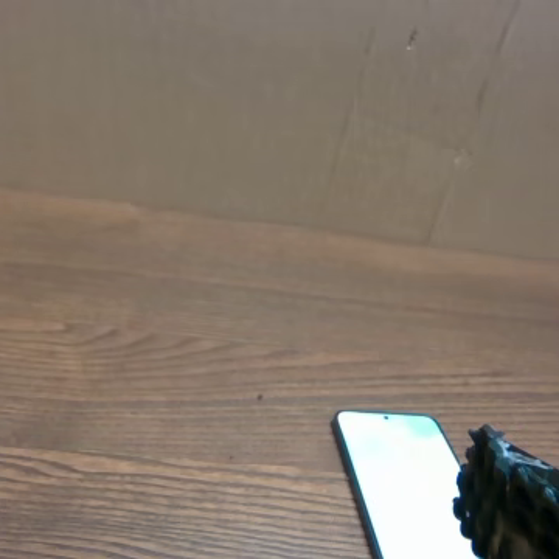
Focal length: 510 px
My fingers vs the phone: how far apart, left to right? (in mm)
right by 107 mm
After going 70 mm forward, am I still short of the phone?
yep
